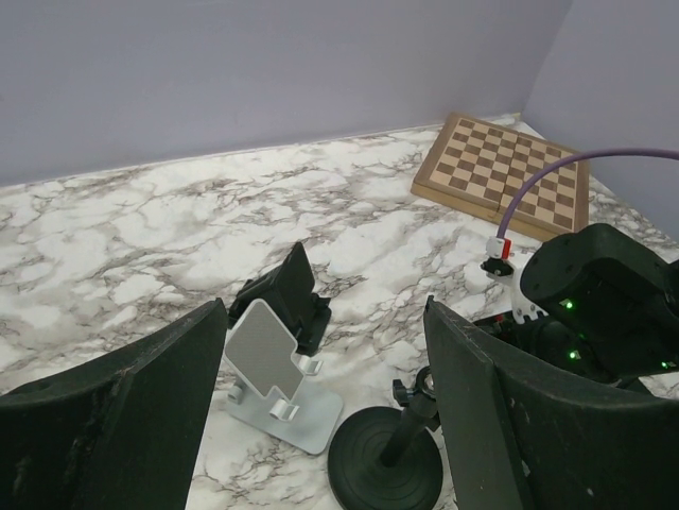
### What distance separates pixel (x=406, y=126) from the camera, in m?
0.861 m or so.

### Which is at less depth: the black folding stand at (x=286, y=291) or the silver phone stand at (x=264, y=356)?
the silver phone stand

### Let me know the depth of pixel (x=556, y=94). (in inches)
35.0 in.

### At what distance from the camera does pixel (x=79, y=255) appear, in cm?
Roughly 53.3 cm from the viewpoint.

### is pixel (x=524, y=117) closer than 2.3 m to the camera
Yes.

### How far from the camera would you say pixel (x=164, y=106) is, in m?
Maybe 0.631 m.

